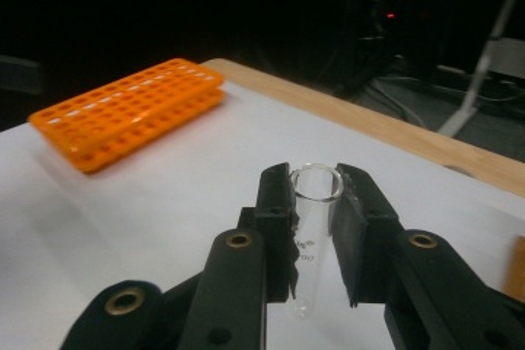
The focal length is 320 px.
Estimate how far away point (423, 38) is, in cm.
164.9
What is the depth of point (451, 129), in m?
1.494
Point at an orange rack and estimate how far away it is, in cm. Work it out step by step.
Position in the image: (104, 123)
Edge pixels: (54, 146), (221, 79)
Size in the image = sqrt((221 - 54)**2 + (146 - 79)**2) = 180 px
Real size ~ 23.6 cm
Distance from the camera = focal length * real size / size in the image = 320 * 23.6 / 180 = 42.0 cm
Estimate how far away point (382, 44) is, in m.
1.844
